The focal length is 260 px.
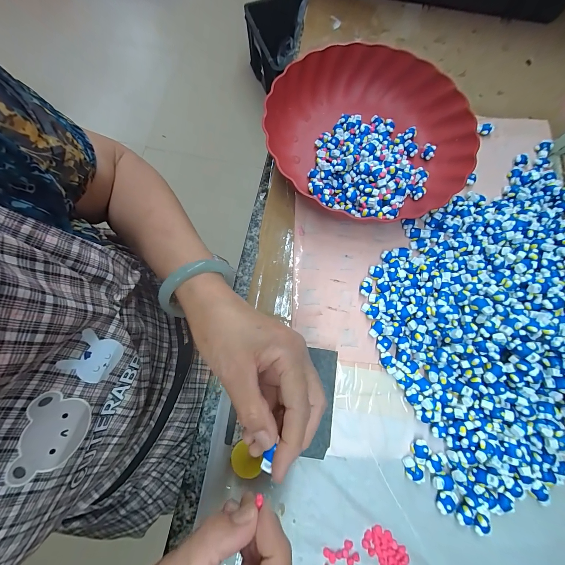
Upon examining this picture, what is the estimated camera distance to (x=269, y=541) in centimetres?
13.8

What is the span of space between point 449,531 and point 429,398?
115 millimetres

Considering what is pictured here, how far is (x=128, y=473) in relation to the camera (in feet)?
0.940

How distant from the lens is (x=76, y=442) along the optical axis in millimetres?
180

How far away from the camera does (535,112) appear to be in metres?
0.402

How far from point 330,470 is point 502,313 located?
230 millimetres

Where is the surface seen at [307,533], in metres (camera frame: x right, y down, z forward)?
(0.023, 0.231, 0.235)

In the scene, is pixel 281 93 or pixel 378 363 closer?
pixel 378 363

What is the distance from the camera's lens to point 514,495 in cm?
24.1

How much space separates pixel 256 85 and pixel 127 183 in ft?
5.756

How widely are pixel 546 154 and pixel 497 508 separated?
435 millimetres

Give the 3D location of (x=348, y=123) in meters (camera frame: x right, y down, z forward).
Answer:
(0.087, -0.211, 0.338)

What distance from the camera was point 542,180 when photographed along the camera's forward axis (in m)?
0.332

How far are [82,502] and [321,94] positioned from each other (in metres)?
0.567

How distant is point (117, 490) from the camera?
0.297 metres

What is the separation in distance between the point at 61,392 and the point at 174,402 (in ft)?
0.481

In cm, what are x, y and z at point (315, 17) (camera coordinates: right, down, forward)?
(5.5, -43.8, 42.2)

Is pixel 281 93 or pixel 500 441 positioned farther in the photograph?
pixel 281 93

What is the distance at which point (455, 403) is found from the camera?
26.1 cm

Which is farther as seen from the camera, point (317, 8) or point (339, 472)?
point (317, 8)

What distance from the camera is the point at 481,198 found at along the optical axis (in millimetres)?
309
